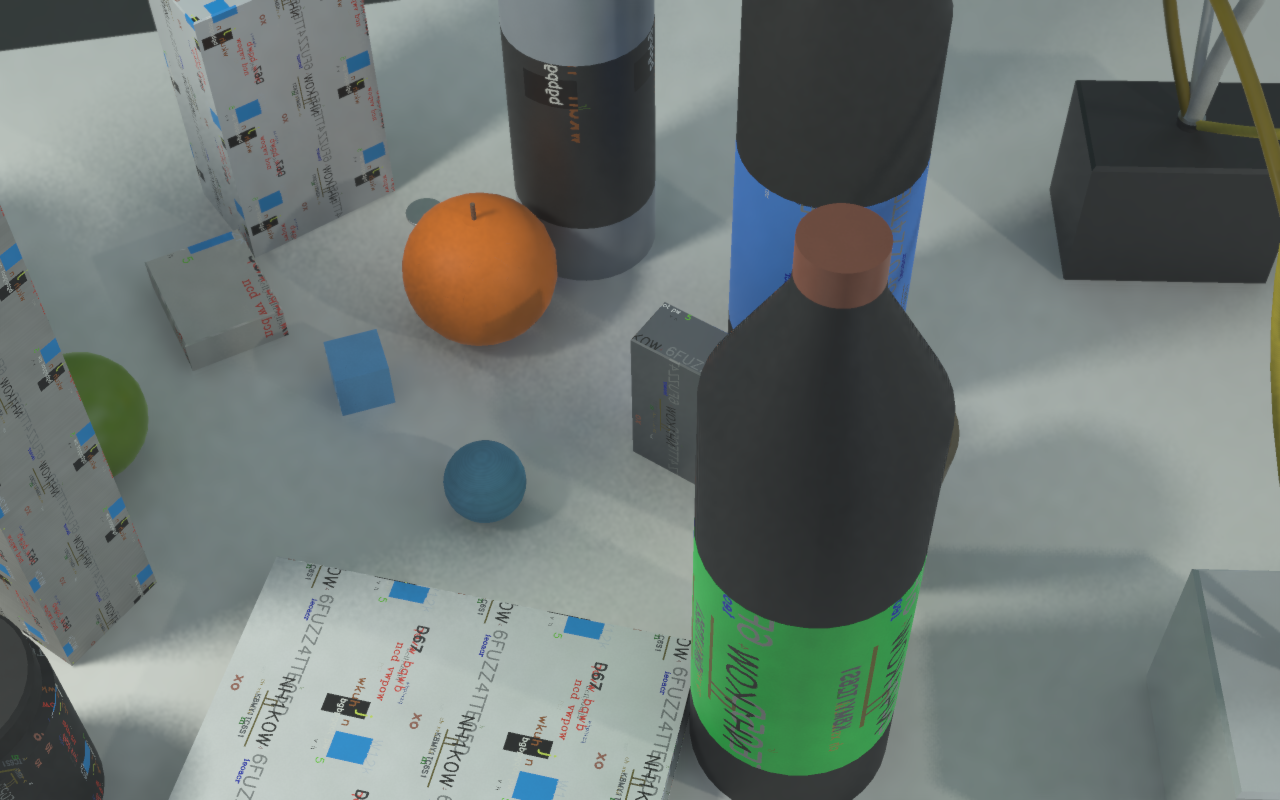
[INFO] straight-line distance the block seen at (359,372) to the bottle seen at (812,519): 36.0cm
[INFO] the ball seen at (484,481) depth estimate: 81.9cm
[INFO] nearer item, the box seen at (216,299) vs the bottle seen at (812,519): the bottle
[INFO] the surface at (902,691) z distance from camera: 78.7cm
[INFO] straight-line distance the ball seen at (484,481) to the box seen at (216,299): 19.8cm
